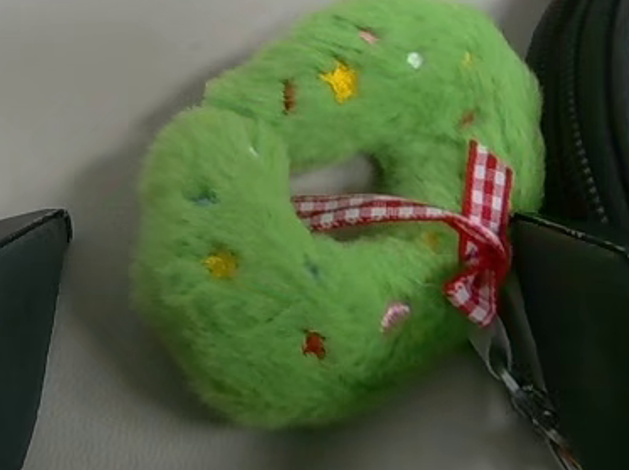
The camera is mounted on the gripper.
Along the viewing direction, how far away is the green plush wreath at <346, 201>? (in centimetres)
10.2 centimetres.
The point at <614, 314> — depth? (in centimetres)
8.0 centimetres.
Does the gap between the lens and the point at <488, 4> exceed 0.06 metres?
Yep.
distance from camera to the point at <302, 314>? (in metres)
0.087 metres.
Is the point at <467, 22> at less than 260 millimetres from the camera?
Yep.
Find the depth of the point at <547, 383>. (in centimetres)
9.1 centimetres.
